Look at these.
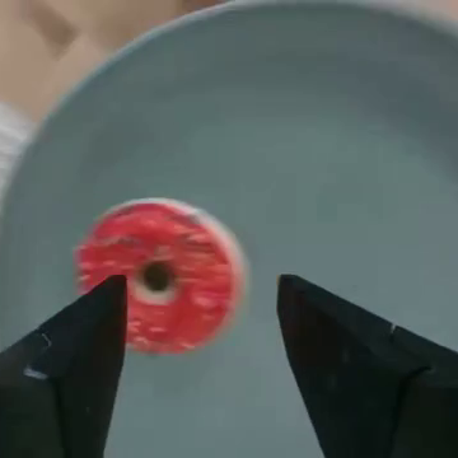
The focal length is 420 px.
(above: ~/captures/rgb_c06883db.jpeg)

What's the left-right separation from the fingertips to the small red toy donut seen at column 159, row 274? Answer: Left by 1.4 centimetres.
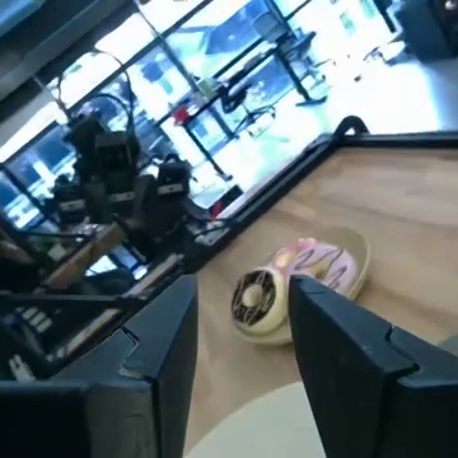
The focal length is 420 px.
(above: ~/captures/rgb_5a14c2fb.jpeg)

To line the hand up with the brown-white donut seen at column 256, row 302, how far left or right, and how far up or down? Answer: Right by 4.3 centimetres, then down by 20.9 centimetres.
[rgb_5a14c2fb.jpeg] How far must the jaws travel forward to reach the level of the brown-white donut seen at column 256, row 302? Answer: 34.8 centimetres.
